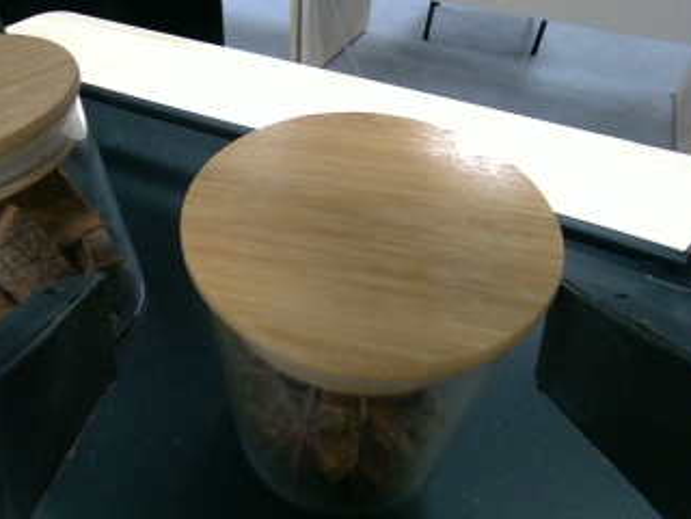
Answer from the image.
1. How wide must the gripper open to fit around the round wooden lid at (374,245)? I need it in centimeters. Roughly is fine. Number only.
6
